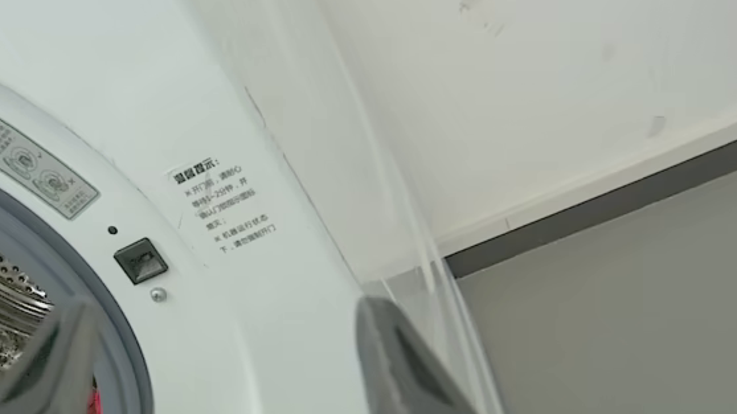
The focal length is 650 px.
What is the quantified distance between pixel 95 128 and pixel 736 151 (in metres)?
0.90

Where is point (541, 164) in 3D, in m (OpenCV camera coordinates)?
(0.225, -0.054, 0.962)

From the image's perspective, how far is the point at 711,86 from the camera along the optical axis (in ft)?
3.03

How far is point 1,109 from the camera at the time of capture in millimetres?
285

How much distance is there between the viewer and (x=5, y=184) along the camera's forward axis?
304 mm

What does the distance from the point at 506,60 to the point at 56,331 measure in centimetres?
85.5

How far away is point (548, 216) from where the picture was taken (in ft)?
3.27

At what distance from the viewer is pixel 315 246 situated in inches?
12.19

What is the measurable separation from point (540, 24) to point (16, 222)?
72.1 centimetres

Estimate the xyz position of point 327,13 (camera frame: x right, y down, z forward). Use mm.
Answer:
(-55, -241, 855)

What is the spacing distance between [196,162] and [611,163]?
2.565 feet

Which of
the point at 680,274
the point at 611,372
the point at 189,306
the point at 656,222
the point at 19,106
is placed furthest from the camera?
the point at 656,222

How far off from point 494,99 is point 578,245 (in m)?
0.24

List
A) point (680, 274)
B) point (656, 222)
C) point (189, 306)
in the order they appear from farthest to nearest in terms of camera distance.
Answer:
point (656, 222) > point (680, 274) > point (189, 306)

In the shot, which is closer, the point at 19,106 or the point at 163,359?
the point at 19,106

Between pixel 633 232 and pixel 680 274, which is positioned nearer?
pixel 680 274

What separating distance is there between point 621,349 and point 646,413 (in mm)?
100

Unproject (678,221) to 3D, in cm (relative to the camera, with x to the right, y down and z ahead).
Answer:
(38.9, 2.3, 94.5)

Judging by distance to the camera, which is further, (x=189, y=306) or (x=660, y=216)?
(x=660, y=216)

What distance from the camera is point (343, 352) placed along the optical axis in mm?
338

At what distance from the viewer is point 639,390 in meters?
0.75

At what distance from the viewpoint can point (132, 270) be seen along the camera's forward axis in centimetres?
33.0

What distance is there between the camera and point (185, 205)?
294 mm
